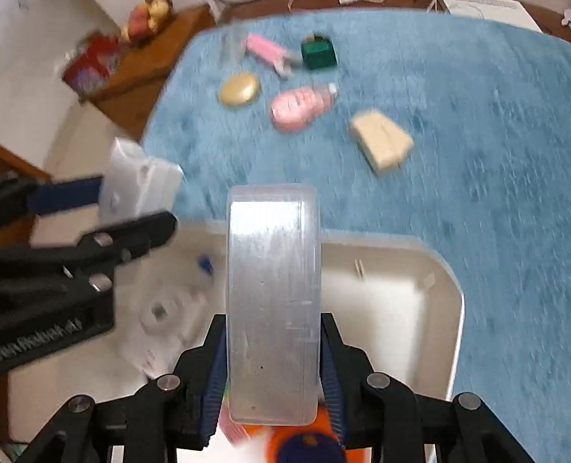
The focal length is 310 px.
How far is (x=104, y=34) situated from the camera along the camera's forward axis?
801mm

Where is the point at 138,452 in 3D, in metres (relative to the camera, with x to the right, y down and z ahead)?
(-0.030, 0.046, 0.047)

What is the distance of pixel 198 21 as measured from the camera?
86.1 centimetres

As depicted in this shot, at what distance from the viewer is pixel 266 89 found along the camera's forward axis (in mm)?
350

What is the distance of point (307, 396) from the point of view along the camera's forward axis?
0.099m

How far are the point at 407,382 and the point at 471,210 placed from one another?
155mm

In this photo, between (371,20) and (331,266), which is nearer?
(331,266)

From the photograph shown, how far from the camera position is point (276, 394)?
0.324 feet

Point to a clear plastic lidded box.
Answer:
[271,305]

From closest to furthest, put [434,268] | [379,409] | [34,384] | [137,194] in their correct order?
[379,409] < [137,194] < [434,268] < [34,384]

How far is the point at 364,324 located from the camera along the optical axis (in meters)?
0.233

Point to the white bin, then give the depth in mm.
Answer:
[443,290], 179 mm

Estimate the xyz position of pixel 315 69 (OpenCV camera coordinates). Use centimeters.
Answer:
(3.7, -19.4, 33.1)

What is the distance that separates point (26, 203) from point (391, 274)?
24.3 cm

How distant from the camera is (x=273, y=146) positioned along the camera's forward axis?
1.039ft

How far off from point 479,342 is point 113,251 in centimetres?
25.4

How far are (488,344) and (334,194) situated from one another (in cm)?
18.9

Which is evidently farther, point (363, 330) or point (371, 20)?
point (371, 20)

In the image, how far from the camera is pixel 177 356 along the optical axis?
23.5 centimetres
